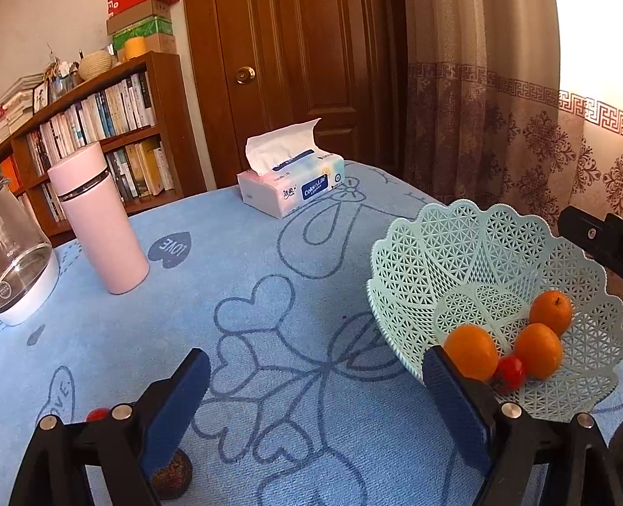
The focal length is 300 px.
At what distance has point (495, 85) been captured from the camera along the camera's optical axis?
2.075 ft

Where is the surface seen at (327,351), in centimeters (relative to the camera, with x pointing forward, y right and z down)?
(20.9, 1.1, 7.3)

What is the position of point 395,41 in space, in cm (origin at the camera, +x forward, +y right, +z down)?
(88.7, 31.6, -82.2)

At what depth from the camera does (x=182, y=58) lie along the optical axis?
2.916 feet

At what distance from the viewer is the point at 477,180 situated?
75.1 centimetres

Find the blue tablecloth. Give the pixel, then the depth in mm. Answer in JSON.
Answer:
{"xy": [319, 288], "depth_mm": 264}

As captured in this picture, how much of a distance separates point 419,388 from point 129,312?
0.904 feet

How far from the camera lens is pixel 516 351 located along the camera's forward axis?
0.533 ft

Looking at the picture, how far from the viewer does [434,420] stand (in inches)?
6.05

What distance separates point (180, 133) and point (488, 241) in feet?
3.470

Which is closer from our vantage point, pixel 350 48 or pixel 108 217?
pixel 108 217

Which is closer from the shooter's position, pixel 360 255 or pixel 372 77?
pixel 360 255

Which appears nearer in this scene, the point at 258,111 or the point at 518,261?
the point at 518,261

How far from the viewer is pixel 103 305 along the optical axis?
268 millimetres

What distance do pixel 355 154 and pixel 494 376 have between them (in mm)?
1125

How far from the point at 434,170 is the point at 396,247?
2.383 feet

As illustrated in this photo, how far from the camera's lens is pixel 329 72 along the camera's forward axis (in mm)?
977

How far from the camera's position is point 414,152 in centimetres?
93.8
